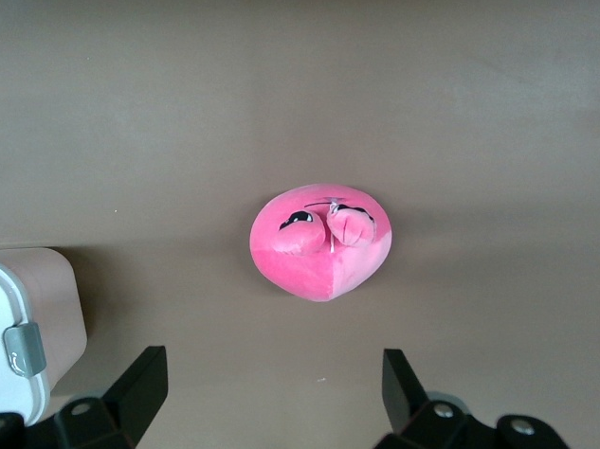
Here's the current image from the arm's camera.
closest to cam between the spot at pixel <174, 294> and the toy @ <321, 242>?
toy @ <321, 242>
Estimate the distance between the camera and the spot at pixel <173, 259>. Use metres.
0.578
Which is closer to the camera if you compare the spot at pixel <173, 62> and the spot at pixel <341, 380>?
spot at pixel <173, 62>
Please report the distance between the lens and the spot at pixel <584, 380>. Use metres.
0.593
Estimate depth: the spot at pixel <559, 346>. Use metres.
0.583
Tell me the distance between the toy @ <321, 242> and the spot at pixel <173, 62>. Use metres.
0.350
